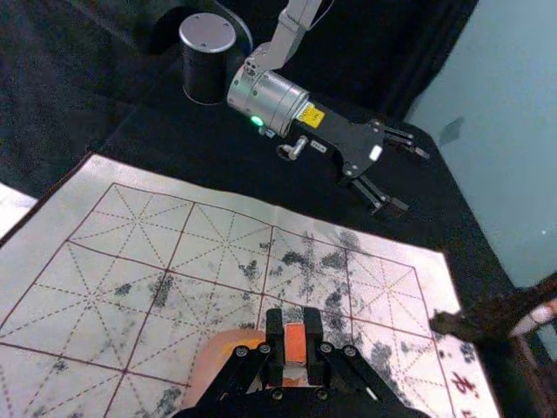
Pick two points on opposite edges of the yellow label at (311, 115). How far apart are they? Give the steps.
True span ≈ 2.3 cm
Opposite edges: (304, 110), (321, 122)
Span in pixels = sqrt((321 - 304)^2 + (122 - 110)^2) = 21 px
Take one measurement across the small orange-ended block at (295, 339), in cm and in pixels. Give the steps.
True span ≈ 1.7 cm
Opposite edges: (295, 323), (295, 362)
Span in pixels = 362 - 323 = 39 px
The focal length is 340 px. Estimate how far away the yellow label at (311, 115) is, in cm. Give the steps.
Depth = focal length * true span / span in pixels = 340 * 2.3 / 21 = 37.2 cm
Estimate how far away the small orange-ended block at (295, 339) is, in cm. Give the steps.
Depth = focal length * true span / span in pixels = 340 * 1.7 / 39 = 14.8 cm
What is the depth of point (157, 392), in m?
0.262
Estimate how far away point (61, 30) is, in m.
0.716
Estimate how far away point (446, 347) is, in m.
0.372
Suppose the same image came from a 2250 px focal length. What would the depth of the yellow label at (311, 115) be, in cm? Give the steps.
Depth = focal length * true span / span in pixels = 2250 * 2.3 / 21 = 246.4 cm
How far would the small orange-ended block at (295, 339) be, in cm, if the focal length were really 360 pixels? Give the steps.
Depth = focal length * true span / span in pixels = 360 * 1.7 / 39 = 15.7 cm
